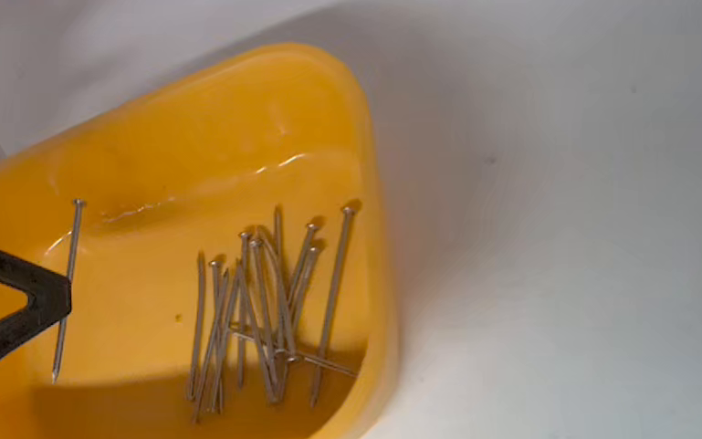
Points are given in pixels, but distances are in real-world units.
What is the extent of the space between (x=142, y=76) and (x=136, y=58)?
0.014 meters

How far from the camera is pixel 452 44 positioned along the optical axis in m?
0.325

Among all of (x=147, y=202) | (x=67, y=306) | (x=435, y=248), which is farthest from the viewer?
(x=147, y=202)

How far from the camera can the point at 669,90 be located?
11.33 inches

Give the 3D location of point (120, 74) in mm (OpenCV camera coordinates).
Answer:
(-149, -88, 395)

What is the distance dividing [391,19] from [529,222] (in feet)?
0.399

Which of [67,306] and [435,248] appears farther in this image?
[435,248]

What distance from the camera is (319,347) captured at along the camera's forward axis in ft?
0.923

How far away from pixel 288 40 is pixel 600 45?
0.144 metres

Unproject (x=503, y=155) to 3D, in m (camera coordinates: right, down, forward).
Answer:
(0.059, -0.022, 0.297)

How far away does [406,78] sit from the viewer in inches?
12.82

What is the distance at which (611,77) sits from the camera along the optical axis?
296mm

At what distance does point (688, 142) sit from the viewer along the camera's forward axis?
0.278 m

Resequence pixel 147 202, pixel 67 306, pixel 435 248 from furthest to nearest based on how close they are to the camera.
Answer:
pixel 147 202, pixel 435 248, pixel 67 306

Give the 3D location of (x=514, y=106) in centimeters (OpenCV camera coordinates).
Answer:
(6.3, -4.1, 30.4)

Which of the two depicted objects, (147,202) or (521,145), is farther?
(147,202)

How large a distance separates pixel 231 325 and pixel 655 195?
176mm

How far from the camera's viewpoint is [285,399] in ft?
0.916

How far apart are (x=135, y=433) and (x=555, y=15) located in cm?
26.1

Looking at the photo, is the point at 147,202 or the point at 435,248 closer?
the point at 435,248

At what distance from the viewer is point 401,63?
0.330 metres

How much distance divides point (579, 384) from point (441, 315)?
0.180ft

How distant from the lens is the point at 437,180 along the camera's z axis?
30.1cm
